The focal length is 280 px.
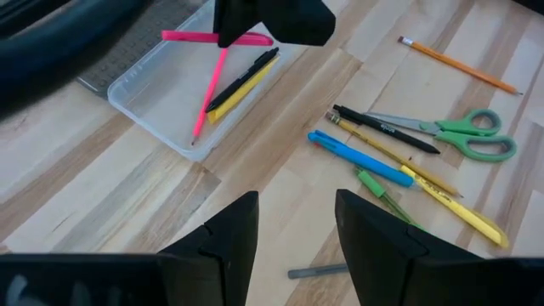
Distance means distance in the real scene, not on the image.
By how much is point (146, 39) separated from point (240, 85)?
158 millimetres

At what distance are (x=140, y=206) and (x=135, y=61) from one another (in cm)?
19.8

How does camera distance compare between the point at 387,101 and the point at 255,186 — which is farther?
the point at 387,101

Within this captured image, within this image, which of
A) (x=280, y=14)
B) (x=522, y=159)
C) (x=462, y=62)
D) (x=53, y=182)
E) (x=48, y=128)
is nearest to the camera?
(x=280, y=14)

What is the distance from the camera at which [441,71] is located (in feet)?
1.32

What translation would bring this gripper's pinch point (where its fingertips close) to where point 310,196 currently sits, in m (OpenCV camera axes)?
(0.032, 0.028, 0.207)

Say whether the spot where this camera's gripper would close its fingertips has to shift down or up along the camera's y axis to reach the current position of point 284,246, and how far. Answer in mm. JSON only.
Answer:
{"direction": "down", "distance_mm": 78}

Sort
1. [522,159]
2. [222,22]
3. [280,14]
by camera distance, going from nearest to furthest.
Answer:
[280,14], [222,22], [522,159]

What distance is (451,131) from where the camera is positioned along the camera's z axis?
35.7cm

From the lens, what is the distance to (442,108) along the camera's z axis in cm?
37.8

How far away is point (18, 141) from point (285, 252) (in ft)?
1.09

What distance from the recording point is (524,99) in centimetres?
39.3

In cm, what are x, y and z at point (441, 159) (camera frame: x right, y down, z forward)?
(21.3, 0.5, 34.7)

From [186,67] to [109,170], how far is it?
16.3 centimetres

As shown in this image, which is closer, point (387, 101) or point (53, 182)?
point (53, 182)

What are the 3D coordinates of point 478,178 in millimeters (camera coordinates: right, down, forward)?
(256, 29, 340)

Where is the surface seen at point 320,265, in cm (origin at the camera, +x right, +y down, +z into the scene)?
(4.9, 11.6, 28.9)

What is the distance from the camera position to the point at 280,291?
27.7cm

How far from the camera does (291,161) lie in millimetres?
332

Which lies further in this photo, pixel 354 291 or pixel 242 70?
pixel 242 70

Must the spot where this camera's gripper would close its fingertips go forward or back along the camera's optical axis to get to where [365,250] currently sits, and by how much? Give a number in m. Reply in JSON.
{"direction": "back", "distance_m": 0.031}

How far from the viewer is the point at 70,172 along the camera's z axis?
308 mm

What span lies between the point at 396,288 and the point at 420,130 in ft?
1.13

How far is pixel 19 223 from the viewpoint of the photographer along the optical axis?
28.4cm

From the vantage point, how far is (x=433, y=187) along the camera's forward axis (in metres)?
0.33

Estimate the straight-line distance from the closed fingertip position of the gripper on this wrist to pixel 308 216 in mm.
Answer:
206

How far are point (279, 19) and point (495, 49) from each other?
16.57 inches
